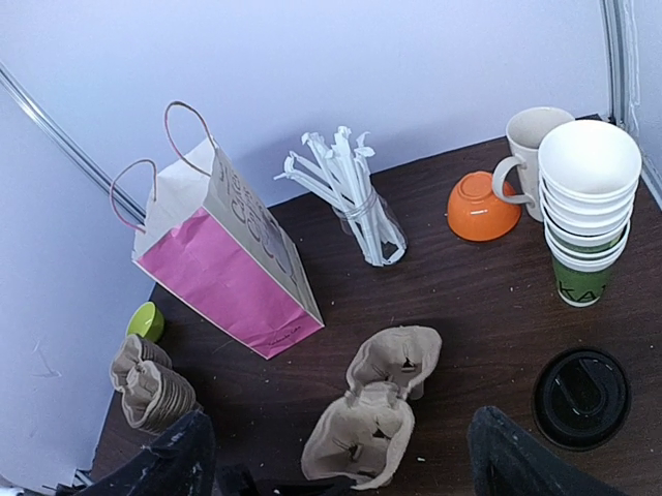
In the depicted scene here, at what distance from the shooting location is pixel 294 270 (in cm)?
55.7

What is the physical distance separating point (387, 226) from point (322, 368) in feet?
0.72

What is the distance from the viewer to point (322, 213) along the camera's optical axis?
2.286 feet

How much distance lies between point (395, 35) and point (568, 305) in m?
0.47

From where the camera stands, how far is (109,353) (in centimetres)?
76.2

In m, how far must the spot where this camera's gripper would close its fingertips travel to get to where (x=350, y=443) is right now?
0.30

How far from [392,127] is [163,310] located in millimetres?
663

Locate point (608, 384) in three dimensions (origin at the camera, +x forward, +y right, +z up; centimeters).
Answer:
(20.2, 21.4, -11.0)

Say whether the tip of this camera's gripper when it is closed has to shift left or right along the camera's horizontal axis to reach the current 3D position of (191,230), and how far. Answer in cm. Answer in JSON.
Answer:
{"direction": "left", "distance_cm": 15.6}

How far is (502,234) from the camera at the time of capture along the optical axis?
458mm

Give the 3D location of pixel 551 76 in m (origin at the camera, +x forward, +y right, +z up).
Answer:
(0.478, 0.371, 0.290)

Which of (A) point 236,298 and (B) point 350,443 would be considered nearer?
(B) point 350,443

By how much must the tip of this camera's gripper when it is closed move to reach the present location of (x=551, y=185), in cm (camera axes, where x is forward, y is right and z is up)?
(13.6, 16.1, 10.0)

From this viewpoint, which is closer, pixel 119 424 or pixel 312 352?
pixel 312 352

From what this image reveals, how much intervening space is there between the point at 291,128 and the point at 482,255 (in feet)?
1.42

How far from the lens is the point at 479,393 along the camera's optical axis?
0.35m

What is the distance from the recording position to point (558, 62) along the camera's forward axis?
1.490 ft

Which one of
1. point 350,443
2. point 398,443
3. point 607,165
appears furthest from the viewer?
point 350,443

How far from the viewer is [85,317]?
726mm

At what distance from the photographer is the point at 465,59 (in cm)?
49.5

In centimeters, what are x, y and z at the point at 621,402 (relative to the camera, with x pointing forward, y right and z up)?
(19.0, 22.1, -12.2)

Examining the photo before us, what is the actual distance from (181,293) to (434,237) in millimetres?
368

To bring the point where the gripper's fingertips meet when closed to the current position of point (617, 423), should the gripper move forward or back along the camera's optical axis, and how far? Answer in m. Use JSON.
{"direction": "forward", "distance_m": 0.092}

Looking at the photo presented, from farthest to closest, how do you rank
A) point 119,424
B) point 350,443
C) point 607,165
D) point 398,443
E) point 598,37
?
point 119,424 > point 598,37 > point 350,443 > point 398,443 > point 607,165

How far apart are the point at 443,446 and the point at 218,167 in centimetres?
42.4

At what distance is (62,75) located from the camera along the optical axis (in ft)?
1.92

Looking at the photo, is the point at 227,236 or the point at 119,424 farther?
the point at 119,424
